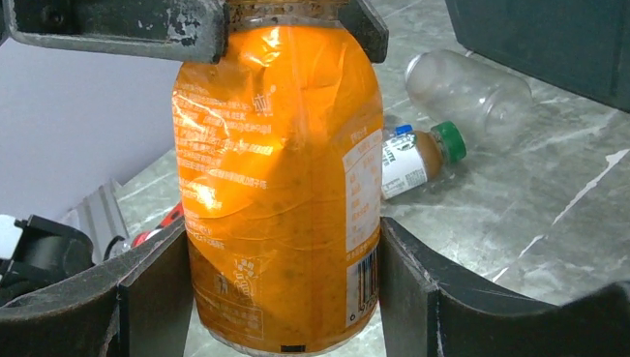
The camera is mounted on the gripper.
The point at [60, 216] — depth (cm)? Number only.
65.7
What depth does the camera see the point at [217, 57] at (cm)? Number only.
9.7
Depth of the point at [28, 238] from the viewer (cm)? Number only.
36.0
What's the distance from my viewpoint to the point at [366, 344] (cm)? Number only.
34.0
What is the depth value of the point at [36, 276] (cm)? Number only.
34.4
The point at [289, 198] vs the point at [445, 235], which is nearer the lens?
point at [289, 198]
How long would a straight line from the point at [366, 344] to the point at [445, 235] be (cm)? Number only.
11.9
